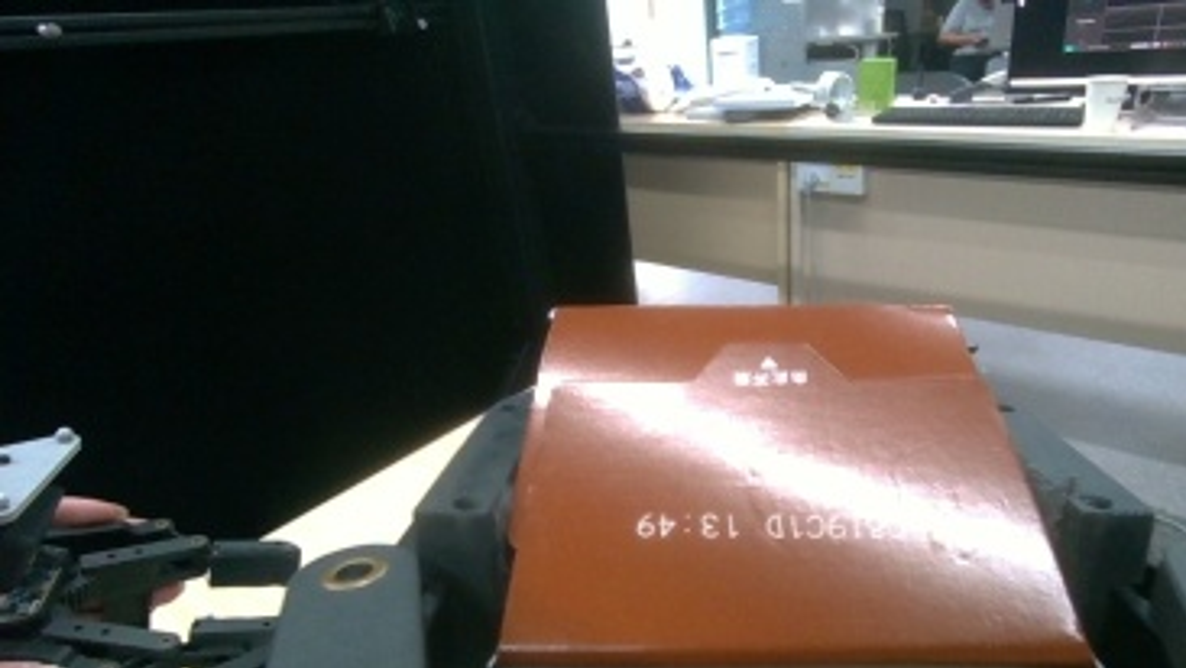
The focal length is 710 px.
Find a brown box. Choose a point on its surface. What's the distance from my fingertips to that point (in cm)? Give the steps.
Where the fingertips would meet: at (742, 431), depth ≈ 11.2 cm
Brown box: at (789, 614), depth ≈ 6.5 cm
Forward = object depth − fingertip depth = 6.5 − 11.2 = -4.7 cm
Right of the fingertips ≈ 0.1 cm
Down from the fingertips ≈ 1.4 cm
Distance = √(forward² + right² + down²) = √((-4.7)² + 0.1² + 1.4²) = 4.9 cm
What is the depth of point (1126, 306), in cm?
145.9
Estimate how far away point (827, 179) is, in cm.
167.8
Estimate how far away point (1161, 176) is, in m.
0.90
